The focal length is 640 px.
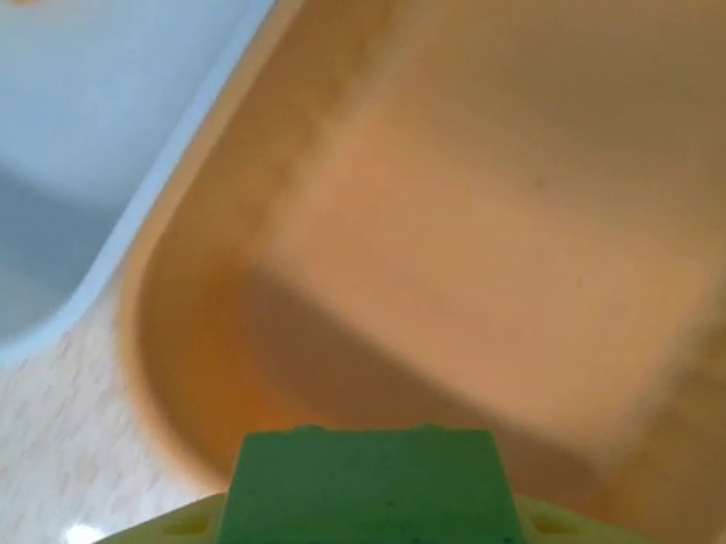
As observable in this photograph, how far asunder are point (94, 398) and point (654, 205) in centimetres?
20.4

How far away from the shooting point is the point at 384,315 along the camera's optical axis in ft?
0.711

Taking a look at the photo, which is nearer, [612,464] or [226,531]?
[226,531]

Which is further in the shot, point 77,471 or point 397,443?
point 77,471

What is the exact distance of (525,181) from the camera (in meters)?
0.214

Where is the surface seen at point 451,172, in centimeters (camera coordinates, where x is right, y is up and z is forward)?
(3.0, 3.3, 21.6)

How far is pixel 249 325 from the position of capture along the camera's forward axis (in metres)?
0.218

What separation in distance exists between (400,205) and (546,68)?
0.066 metres

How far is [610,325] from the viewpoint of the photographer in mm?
211

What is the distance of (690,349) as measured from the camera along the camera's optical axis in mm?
205

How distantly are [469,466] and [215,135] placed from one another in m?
0.113

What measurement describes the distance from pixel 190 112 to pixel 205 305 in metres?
0.066

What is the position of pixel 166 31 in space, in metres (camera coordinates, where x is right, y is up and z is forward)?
(-0.069, 0.084, 0.225)

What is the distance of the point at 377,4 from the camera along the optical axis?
0.638ft

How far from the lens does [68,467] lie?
0.229 m

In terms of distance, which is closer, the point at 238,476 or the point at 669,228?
the point at 238,476

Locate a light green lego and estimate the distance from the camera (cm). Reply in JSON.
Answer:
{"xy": [369, 498], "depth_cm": 6.9}

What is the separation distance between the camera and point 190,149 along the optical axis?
0.521ft
